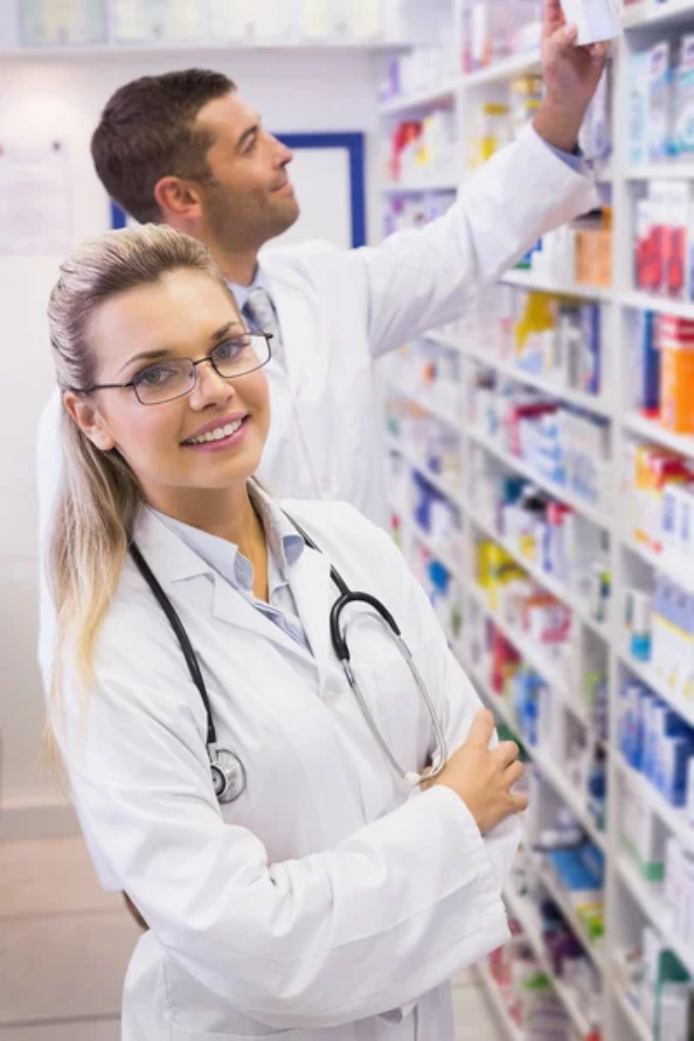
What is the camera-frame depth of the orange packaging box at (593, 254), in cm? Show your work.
Edges: (593, 228), (593, 287)
Physical size across the line of sight ≈ 12.7 cm
Size in the image = 287 − 228 = 59 px
Focal length ≈ 1330 px
Distance from the camera = focal length × physical size ÷ size in the image = 1330 × 12.7 ÷ 59 = 286.3 cm
